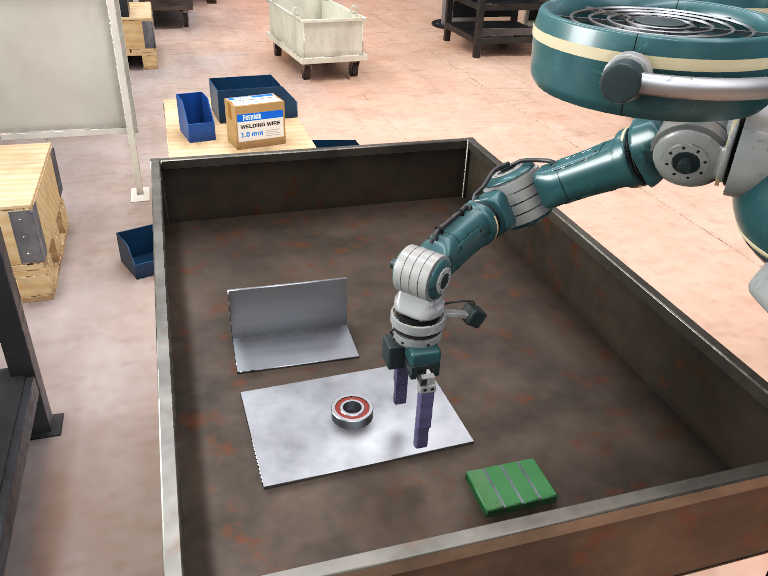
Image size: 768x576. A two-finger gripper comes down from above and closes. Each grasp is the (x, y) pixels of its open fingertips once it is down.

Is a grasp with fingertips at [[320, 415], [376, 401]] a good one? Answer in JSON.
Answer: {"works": true}

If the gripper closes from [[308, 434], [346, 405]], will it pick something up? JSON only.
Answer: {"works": false, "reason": "finger_hits_object"}

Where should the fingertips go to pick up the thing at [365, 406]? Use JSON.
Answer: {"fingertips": [[324, 414], [379, 414]]}

